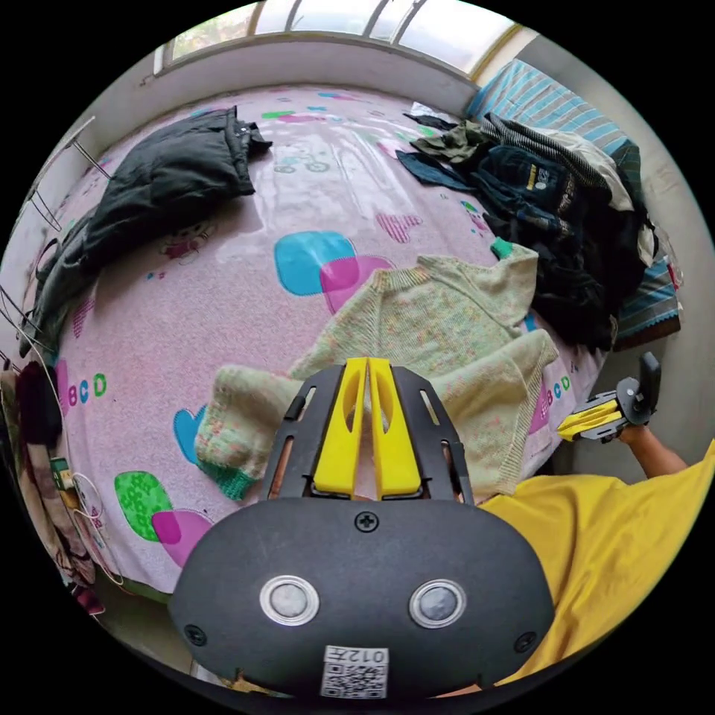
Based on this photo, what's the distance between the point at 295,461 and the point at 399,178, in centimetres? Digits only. 61.2
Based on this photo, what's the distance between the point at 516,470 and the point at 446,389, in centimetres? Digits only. 24.2
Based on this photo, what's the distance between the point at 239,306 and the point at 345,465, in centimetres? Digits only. 27.6
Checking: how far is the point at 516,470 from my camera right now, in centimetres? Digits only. 29.9
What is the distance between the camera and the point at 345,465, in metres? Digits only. 0.068
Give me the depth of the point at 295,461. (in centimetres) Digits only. 6.7
